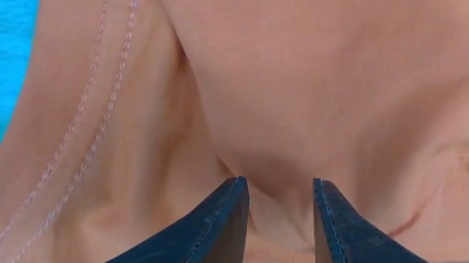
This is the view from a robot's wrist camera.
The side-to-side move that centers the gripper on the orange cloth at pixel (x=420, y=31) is 4.6 cm right.
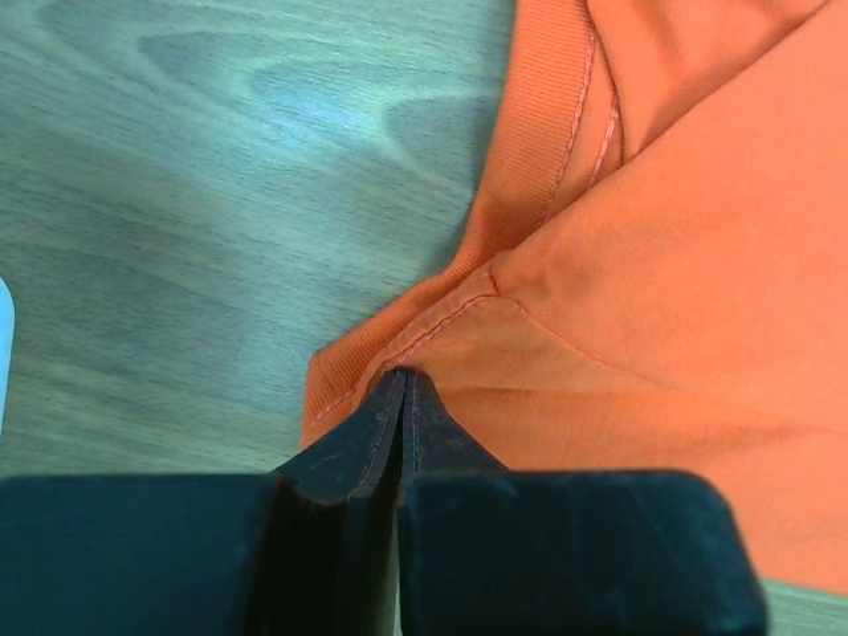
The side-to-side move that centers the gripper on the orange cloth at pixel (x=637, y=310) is 6.3 cm right.
